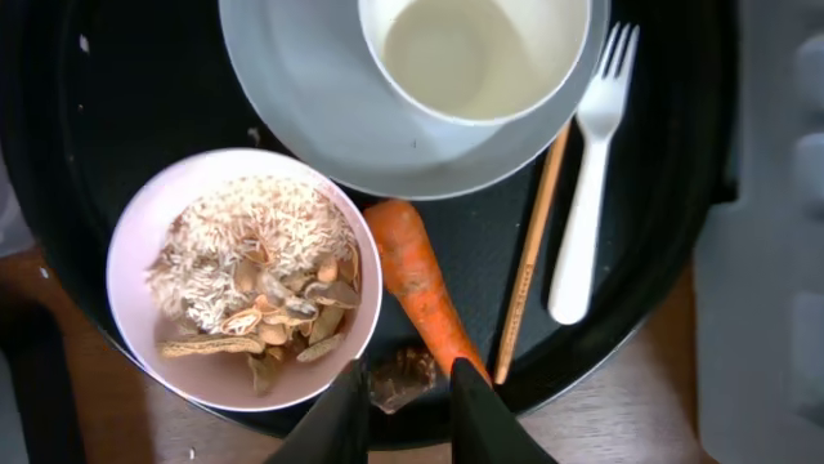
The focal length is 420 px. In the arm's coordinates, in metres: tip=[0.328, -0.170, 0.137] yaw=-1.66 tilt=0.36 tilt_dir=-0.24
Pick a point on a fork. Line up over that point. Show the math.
Fork: pixel (586, 193)
Going straight down, the gripper lands at: (397, 276)
Offset right in the image ≈ 0.104 m
Offset up in the image ≈ 0.042 m
Image right, in the arm's axes = (cos(yaw), sin(yaw)) = (cos(-1.66), sin(-1.66)) = (-0.089, -0.996)
Image up, in the arm's axes = (-sin(yaw), cos(yaw)) = (0.996, -0.089)
Move = offset right × image right + offset up × image up = 0.104 × (-0.089, -0.996) + 0.042 × (0.996, -0.089) = (0.033, -0.107) m
Target = tip + move = (0.328, -0.170) + (0.033, -0.107) = (0.361, -0.277) m
Distance to move = √(0.033² + (-0.107)²) = 0.112 m
Lined up before the move (within 0.02 m)? 0.112 ≥ 0.02, so no
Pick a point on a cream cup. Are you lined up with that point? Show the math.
Cream cup: pixel (470, 58)
Going straight down, the gripper lands at: (397, 276)
Offset right in the image ≈ 0.038 m
Offset up in the image ≈ 0.113 m
Image right, in the arm's axes = (cos(yaw), sin(yaw)) = (cos(-1.66), sin(-1.66)) = (-0.089, -0.996)
Image up, in the arm's axes = (-sin(yaw), cos(yaw)) = (0.996, -0.089)
Move = offset right × image right + offset up × image up = 0.038 × (-0.089, -0.996) + 0.113 × (0.996, -0.089) = (0.109, -0.048) m
Target = tip + move = (0.328, -0.170) + (0.109, -0.048) = (0.437, -0.218) m
Distance to move = √(0.109² + (-0.048)²) = 0.119 m
Lined up (within 0.02 m)? 0.119 ≥ 0.02, so no
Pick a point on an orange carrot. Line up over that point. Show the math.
Orange carrot: pixel (425, 286)
Going straight down, the gripper lands at: (397, 276)
Offset right in the image ≈ 0.015 m
Offset up in the image ≈ -0.006 m
Image right, in the arm's axes = (cos(yaw), sin(yaw)) = (cos(-1.66), sin(-1.66)) = (-0.089, -0.996)
Image up, in the arm's axes = (-sin(yaw), cos(yaw)) = (0.996, -0.089)
Move = offset right × image right + offset up × image up = 0.015 × (-0.089, -0.996) + (-0.006) × (0.996, -0.089) = (-0.007, -0.014) m
Target = tip + move = (0.328, -0.170) + (-0.007, -0.014) = (0.321, -0.184) m
Distance to move = √((-0.007)² + (-0.014)²) = 0.016 m
Lined up before the move (within 0.02 m)? 0.016 < 0.02, so yes
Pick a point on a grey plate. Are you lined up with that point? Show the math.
Grey plate: pixel (309, 123)
Going straight down, the gripper lands at: (397, 276)
Offset right in the image ≈ -0.047 m
Offset up in the image ≈ 0.078 m
Image right, in the arm's axes = (cos(yaw), sin(yaw)) = (cos(-1.66), sin(-1.66)) = (-0.089, -0.996)
Image up, in the arm's axes = (-sin(yaw), cos(yaw)) = (0.996, -0.089)
Move = offset right × image right + offset up × image up = -0.047 × (-0.089, -0.996) + 0.078 × (0.996, -0.089) = (0.082, 0.040) m
Target = tip + move = (0.328, -0.170) + (0.082, 0.040) = (0.410, -0.130) m
Distance to move = √(0.082² + 0.040²) = 0.091 m
Lined up (within 0.02 m)? 0.091 ≥ 0.02, so no
